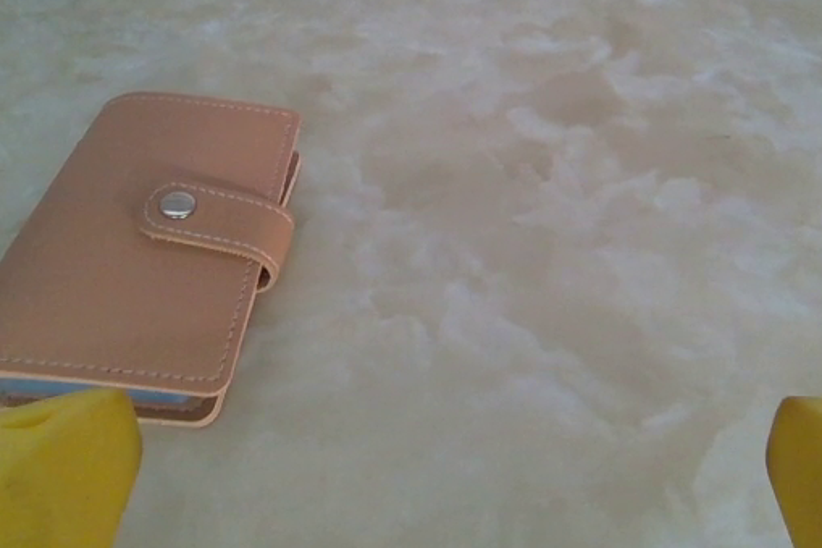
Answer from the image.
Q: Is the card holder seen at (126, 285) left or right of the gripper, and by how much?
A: 0.09m left
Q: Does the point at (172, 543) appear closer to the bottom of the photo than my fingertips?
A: yes
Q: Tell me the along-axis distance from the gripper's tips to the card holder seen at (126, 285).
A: 0.07m
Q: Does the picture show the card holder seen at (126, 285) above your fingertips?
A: yes
